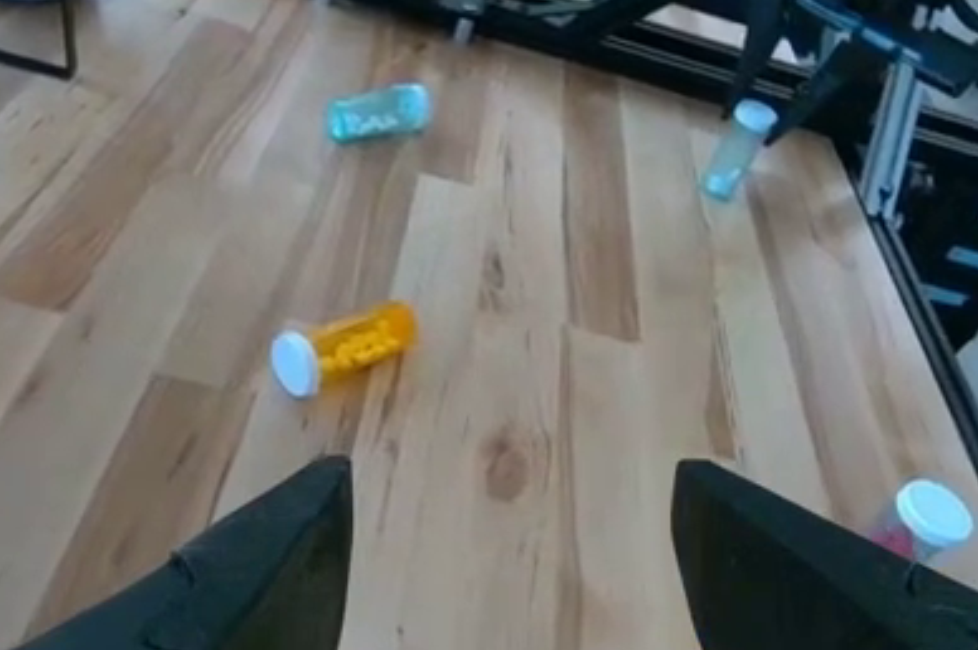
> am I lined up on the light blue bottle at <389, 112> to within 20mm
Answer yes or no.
No.
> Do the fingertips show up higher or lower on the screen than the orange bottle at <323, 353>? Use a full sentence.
In the 2D image, the fingertips appear lower than the orange bottle at <323, 353>.
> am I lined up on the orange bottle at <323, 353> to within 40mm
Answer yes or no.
No.
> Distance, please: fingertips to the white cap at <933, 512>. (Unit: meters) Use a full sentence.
The Euclidean distance from the gripper fingertips to the white cap at <933, 512> is 0.266m.
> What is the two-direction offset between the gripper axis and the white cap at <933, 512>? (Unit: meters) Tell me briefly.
Go 0.171m to the right and 0.106m down.
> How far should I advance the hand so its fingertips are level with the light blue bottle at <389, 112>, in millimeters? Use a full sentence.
To be level with the light blue bottle at <389, 112>, the gripper must still advance 421mm.
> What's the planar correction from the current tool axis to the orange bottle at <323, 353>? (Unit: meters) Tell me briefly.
It's 0.066m to the left and 0.062m down.
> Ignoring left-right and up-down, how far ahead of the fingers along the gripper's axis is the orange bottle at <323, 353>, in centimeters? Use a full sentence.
The forward offset of the orange bottle at <323, 353> from the gripper's fingertips along the tool axis is 23.0cm.
